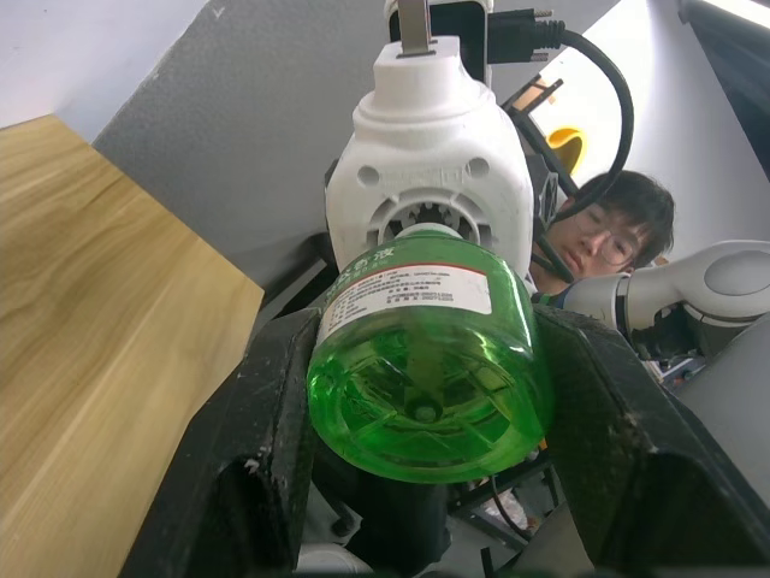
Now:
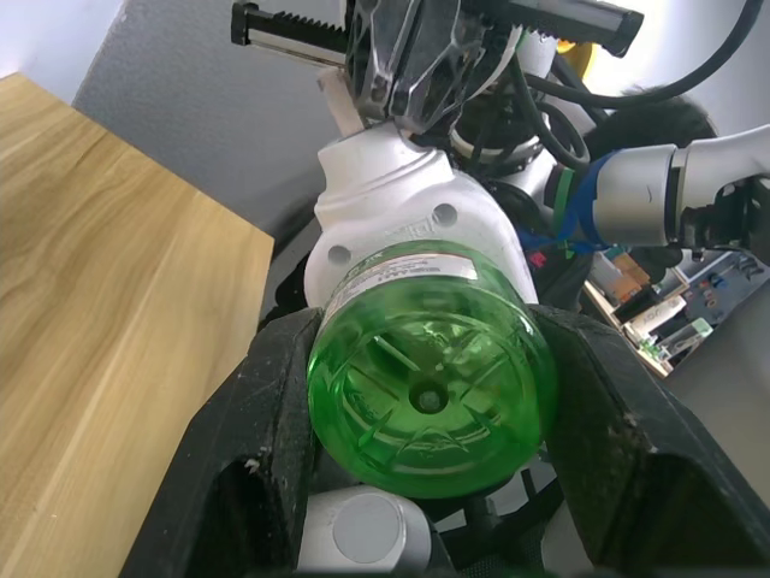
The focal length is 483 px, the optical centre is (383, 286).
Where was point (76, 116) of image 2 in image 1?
[97, 157]
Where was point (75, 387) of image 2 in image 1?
[56, 410]
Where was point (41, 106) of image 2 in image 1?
[68, 146]
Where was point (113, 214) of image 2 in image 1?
[118, 251]
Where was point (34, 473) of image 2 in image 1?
[2, 492]
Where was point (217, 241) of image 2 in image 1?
[211, 286]
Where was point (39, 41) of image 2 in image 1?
[77, 90]
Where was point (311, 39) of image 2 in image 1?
moved
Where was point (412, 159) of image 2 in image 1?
moved
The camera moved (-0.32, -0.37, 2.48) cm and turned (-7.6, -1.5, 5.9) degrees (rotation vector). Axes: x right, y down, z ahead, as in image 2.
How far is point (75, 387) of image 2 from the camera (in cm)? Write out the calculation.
Match in image 1: (56, 410)
Lens distortion: small
With the camera's turn undone = (56, 410) rotated by (7.6, 1.5, -5.9) degrees = (94, 373)
Parallax in x = 94 − 75 = 19 px
Pixels from centre = 94 − 383 = -289 px
Depth = (focal length × move right − pixels from centre × move ahead) / parallax = (483 × (-0.32) − (-289) × 2.48) / 19 = (-154.56 − (-716.72)) / 19 = 562.16 / 19 = 29.6 cm
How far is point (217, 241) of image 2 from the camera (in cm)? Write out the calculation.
Match in image 1: (211, 286)
Lens distortion: small
With the camera's turn undone = (211, 286) rotated by (7.6, 1.5, -5.9) degrees = (222, 239)
Parallax in x = 222 − 217 = 5 px, too small to triangulate
Depth by eye ≈ 51.2 cm
